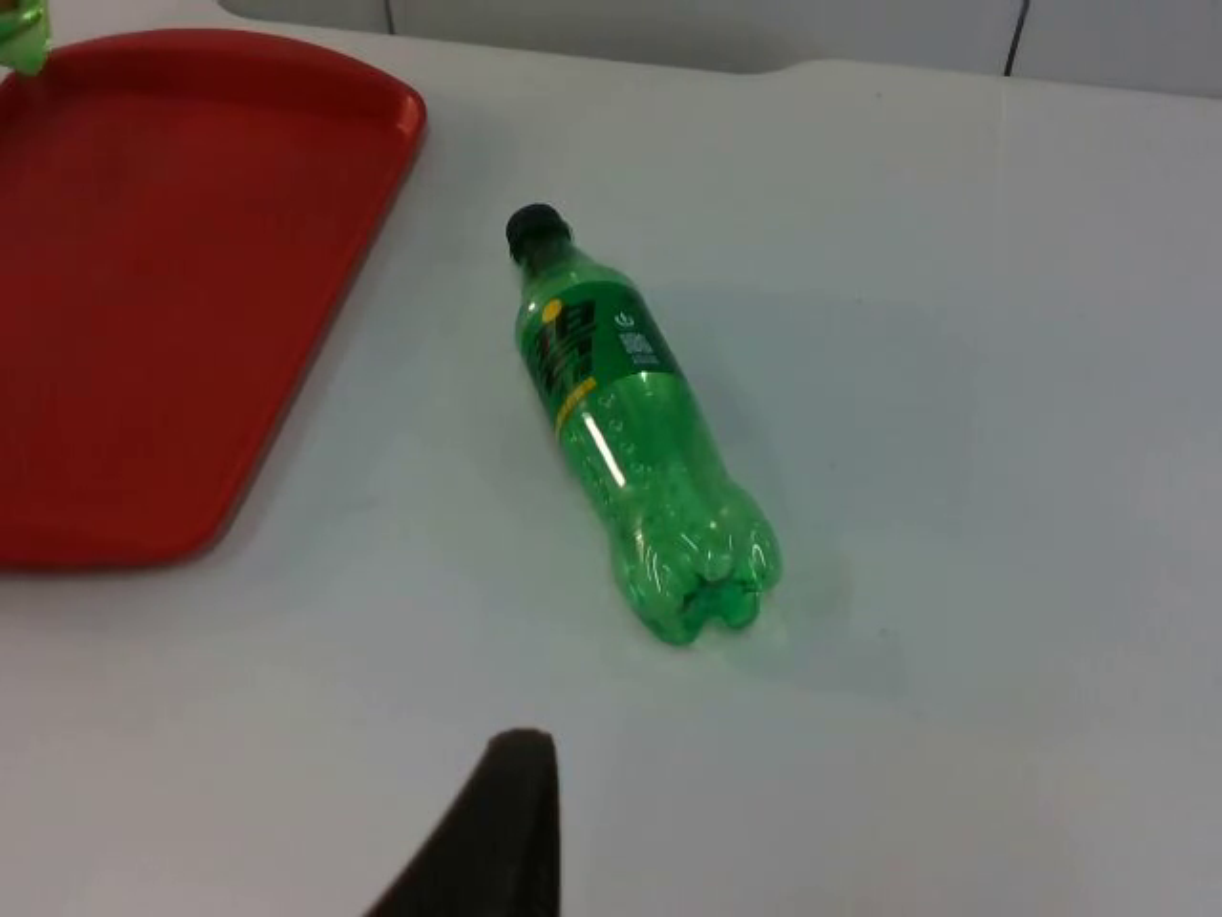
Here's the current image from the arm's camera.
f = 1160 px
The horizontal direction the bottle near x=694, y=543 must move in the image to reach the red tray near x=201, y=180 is left.
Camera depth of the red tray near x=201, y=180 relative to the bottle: farther.
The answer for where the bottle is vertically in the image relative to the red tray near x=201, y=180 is down.
